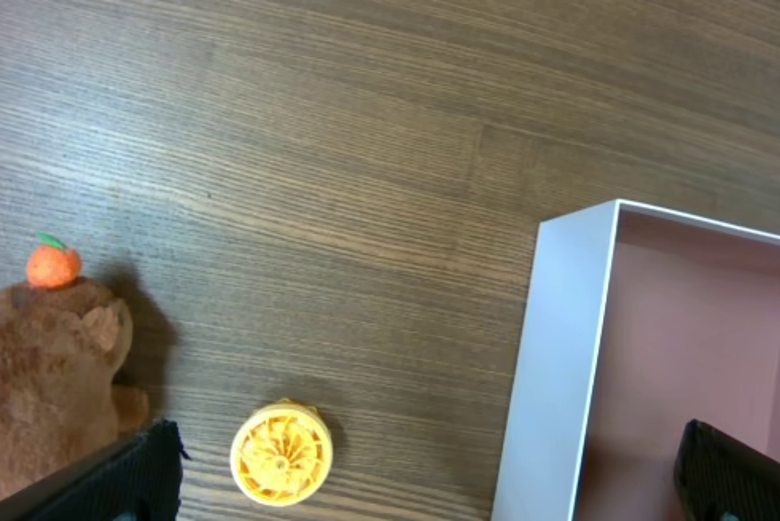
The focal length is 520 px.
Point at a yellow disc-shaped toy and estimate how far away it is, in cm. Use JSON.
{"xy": [284, 453], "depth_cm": 26.6}
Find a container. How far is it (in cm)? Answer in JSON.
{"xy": [551, 383], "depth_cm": 26.4}
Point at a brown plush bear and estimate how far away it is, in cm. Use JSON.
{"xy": [10, 392], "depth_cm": 19.9}
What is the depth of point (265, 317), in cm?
29.2
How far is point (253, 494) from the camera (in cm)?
26.3
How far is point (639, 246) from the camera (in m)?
0.33
